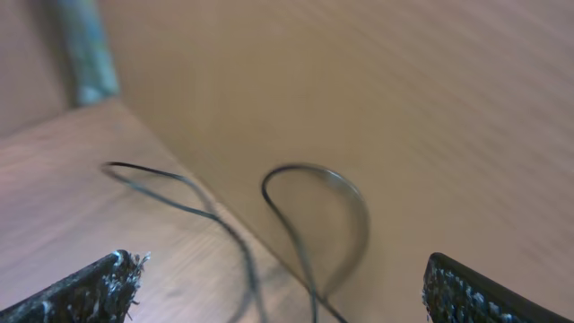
Please report the distance between the lens and point (142,53). (Unit: mm) Just the number.
344
What's the camera's distance to point (511,152) (mm)? Just the number.
141
Say the depth of point (268,101). (Unit: mm) Just the number.
239
Between point (511,152) and point (137,21), how far is it (mm)? Just the number.
352
Camera distance of point (137,21) (mm)? Just the number.
312
